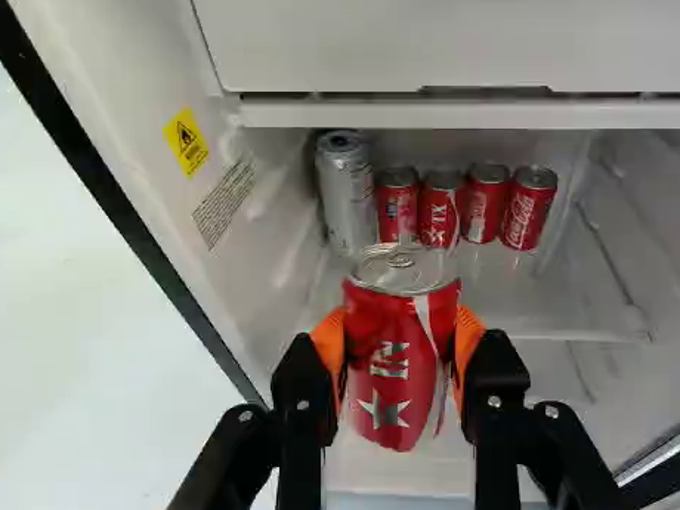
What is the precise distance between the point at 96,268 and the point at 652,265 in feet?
4.467

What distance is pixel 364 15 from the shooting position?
0.615 ft

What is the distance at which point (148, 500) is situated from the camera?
0.679 m

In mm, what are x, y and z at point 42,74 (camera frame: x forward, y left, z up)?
(157, 115, 71)

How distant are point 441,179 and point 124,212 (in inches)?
12.45

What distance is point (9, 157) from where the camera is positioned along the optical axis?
190.6cm

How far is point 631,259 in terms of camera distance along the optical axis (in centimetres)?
35.5

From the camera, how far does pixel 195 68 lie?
0.223 m

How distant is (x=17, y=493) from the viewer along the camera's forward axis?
72.6 cm

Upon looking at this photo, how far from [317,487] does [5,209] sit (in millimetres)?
1911

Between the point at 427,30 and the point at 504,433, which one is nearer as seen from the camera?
the point at 504,433

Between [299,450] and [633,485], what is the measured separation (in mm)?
451

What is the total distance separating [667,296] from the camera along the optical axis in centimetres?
29.7

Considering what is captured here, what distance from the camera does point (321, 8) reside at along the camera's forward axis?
189mm

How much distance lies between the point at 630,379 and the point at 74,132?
51.4 cm

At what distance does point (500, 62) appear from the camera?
7.47 inches

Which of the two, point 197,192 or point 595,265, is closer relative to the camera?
point 197,192

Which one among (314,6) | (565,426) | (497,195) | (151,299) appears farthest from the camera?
(151,299)

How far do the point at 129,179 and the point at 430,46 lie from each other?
17.0 centimetres

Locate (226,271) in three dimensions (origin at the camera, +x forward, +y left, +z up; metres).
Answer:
(0.262, 0.077, -0.011)

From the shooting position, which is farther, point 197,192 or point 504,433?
point 197,192

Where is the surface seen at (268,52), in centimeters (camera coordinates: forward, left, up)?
(21.1, 3.9, 11.5)

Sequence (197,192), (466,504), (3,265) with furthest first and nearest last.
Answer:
(3,265)
(466,504)
(197,192)
